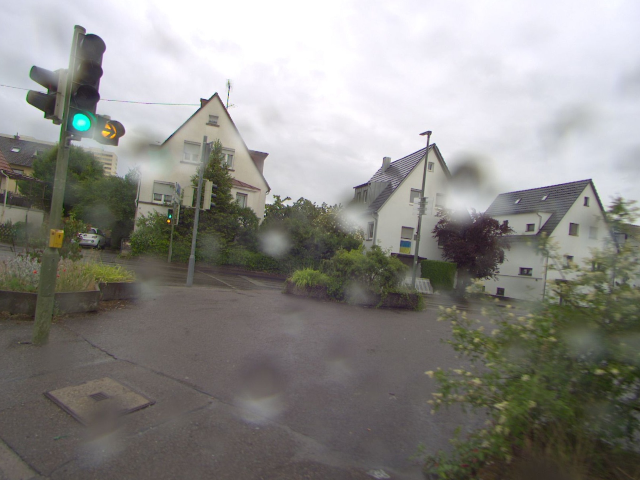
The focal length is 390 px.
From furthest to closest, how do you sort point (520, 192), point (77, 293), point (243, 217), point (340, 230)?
point (520, 192) > point (340, 230) > point (243, 217) > point (77, 293)

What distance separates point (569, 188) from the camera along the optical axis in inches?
1471

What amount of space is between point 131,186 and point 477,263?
84.5 ft

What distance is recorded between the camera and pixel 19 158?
45.0 m

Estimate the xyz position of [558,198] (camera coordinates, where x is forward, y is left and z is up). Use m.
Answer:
(37.51, -22.26, 3.71)

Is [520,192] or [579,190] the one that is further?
[520,192]

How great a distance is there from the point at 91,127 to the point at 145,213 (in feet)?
73.7

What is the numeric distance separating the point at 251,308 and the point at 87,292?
10.5ft

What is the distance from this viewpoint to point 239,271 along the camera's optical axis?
78.6 feet

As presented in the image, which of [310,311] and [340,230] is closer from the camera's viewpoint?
[310,311]

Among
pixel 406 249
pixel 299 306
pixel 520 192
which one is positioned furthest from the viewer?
pixel 520 192

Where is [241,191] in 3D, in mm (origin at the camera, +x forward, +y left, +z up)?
(26586, 5277, 3168)

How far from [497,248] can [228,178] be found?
19.2 m

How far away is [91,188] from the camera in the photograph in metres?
29.5

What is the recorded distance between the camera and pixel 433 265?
2783 cm

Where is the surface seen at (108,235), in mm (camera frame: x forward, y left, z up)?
(33830, 18371, 346)

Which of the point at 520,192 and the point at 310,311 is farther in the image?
the point at 520,192

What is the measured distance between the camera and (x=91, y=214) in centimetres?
2835

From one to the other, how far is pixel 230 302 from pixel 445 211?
24091 mm

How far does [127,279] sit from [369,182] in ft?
86.4

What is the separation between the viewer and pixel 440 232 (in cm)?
3025

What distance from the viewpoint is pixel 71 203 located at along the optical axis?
35.6 meters

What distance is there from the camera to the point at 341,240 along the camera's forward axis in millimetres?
25809
